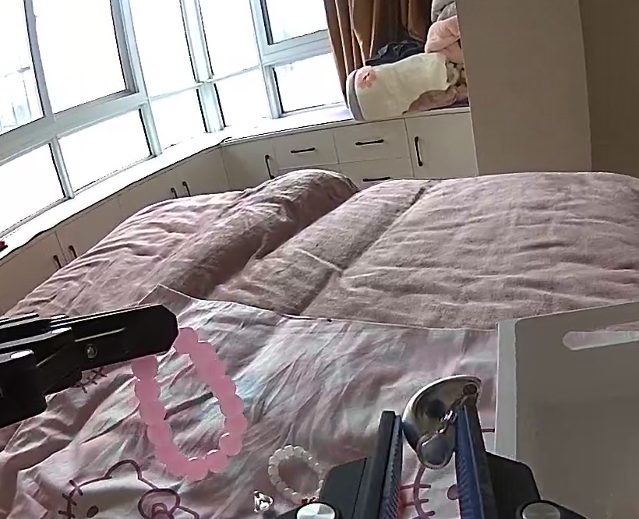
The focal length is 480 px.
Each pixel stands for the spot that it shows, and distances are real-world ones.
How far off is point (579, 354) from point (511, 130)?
1.20 metres

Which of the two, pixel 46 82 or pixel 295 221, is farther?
pixel 46 82

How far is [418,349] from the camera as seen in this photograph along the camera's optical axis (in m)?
0.52

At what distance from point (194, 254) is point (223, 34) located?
2588 mm

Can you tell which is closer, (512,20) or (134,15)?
(512,20)

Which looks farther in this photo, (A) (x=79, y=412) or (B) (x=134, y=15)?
(B) (x=134, y=15)

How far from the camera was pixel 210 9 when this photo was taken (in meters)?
2.90

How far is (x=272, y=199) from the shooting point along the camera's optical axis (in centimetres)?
106.5

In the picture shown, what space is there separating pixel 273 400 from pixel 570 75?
126.6cm

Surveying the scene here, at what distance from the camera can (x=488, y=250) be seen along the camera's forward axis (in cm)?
70.0

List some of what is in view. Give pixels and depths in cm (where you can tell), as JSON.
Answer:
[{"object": "mauve duvet", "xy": [510, 242], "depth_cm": 69.8}, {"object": "white bead bracelet", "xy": [293, 472]}, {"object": "clear stone", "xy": [262, 503]}, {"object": "pink Hello Kitty sheet", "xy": [135, 515], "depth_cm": 40.4}]

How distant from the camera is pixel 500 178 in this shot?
97.7 centimetres

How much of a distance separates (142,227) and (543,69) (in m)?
1.27

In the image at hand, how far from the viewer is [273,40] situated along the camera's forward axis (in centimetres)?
275.3

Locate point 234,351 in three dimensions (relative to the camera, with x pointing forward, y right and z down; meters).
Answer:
(0.609, -0.112, 0.115)

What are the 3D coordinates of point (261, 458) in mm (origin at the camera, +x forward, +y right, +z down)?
(445, -64, 193)

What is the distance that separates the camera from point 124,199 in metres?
2.03

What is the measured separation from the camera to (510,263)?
2.126 ft
